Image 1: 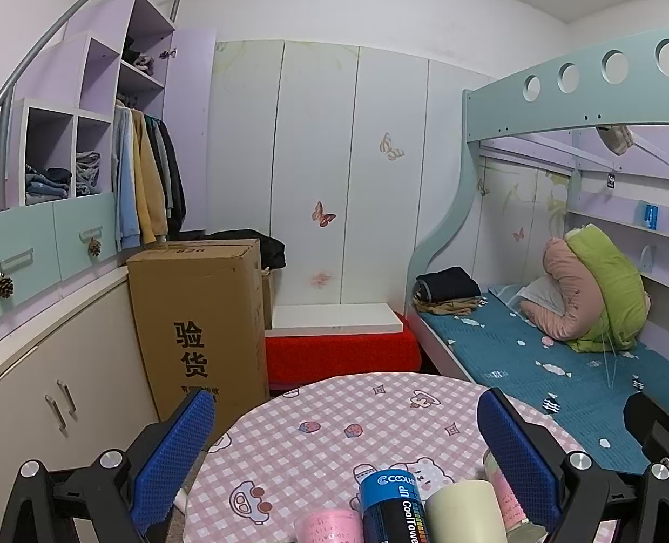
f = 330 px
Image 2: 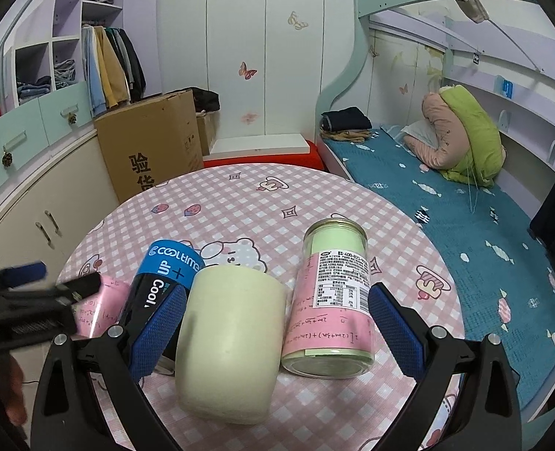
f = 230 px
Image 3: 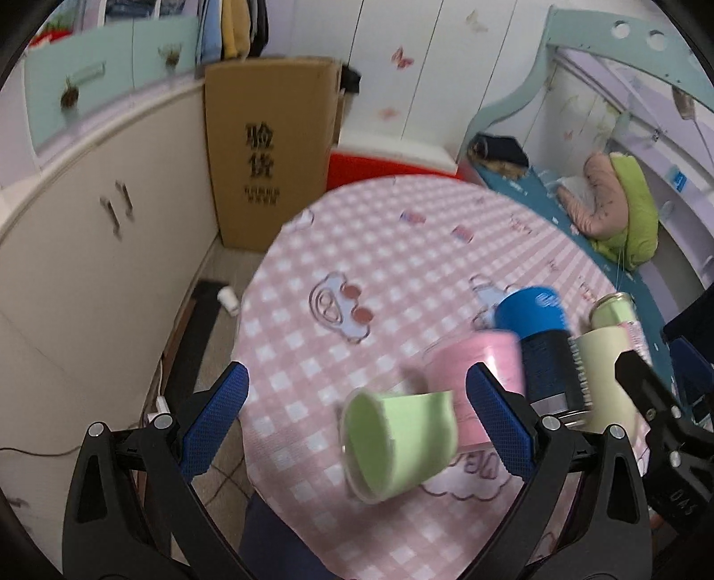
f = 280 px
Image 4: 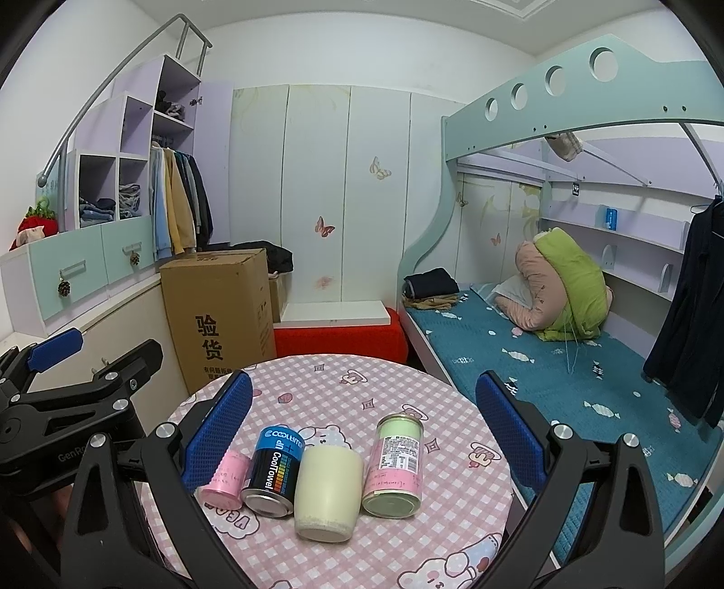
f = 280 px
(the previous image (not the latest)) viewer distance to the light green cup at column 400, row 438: 0.1 metres
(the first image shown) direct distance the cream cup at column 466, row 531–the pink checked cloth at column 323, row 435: 0.3 metres
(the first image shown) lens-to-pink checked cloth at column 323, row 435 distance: 0.4 metres
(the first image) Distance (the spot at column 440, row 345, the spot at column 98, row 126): 1.7 metres
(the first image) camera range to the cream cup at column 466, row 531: 0.2 metres
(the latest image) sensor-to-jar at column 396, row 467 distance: 0.3 metres
